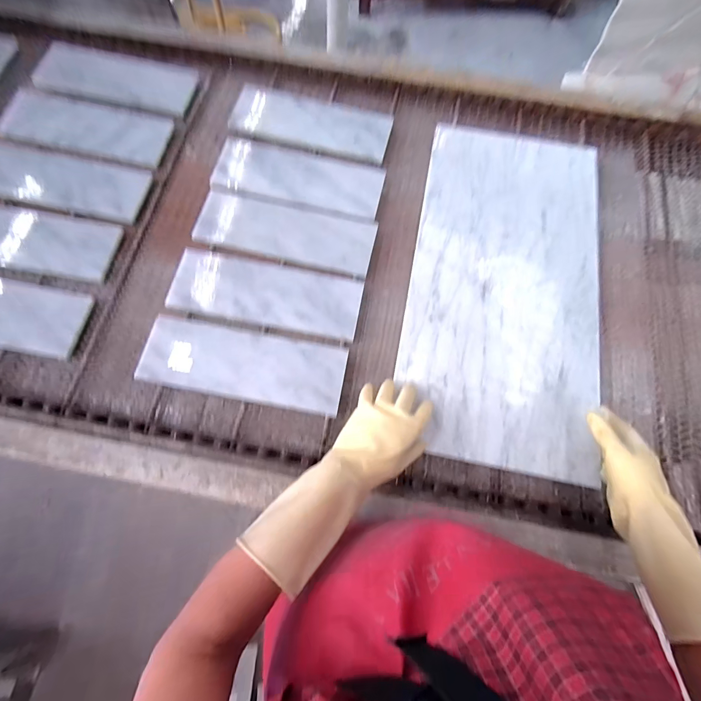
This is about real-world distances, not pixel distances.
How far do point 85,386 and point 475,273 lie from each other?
645 millimetres

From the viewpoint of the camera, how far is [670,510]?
0.369 metres

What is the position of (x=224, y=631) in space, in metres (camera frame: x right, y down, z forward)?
(-0.106, 0.237, 0.294)

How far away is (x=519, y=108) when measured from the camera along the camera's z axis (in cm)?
75.2

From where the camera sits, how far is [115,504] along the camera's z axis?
3.812 feet

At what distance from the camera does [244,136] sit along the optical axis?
0.681m

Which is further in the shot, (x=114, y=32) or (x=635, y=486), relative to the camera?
(x=114, y=32)

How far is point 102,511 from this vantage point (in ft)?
3.742

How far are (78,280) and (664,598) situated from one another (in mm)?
865

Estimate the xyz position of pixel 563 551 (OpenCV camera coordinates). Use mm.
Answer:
(290, 273, 476)

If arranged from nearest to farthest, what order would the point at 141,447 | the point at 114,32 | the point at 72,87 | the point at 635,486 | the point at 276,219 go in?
the point at 635,486 < the point at 141,447 < the point at 276,219 < the point at 72,87 < the point at 114,32

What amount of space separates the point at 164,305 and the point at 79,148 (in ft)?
1.254

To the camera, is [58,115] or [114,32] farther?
[114,32]

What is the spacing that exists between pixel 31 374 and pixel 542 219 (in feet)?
2.894

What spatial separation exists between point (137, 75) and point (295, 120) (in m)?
0.340

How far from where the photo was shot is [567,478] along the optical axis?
0.497 meters

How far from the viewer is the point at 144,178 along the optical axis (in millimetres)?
640

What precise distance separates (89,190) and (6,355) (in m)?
0.304

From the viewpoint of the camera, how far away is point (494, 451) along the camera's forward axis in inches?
19.87

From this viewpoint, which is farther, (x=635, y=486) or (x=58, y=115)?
(x=58, y=115)

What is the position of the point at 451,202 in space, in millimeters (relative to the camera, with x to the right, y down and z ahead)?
(185, -272, 643)

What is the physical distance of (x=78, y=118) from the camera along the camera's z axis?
67.2 centimetres

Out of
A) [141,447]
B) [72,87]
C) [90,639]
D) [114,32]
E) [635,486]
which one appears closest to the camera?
[635,486]
